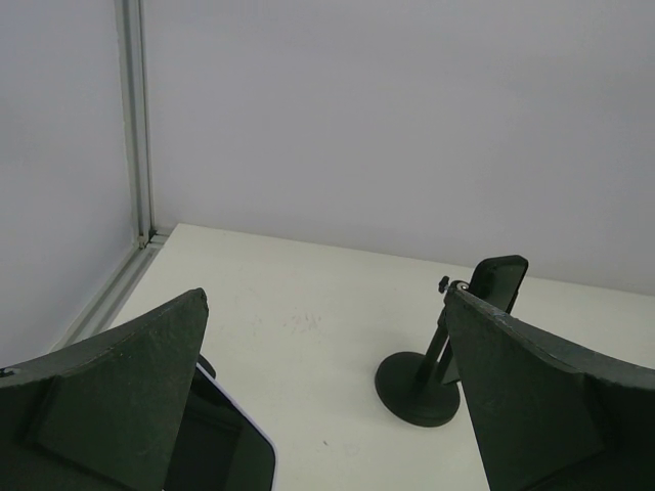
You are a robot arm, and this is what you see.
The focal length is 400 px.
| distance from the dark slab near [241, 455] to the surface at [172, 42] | 607mm. |
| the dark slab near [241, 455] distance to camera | 248mm. |
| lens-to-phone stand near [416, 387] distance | 512mm. |
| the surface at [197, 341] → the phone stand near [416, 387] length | 429mm. |
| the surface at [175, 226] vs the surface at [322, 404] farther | The surface at [175, 226]. |
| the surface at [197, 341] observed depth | 138mm. |
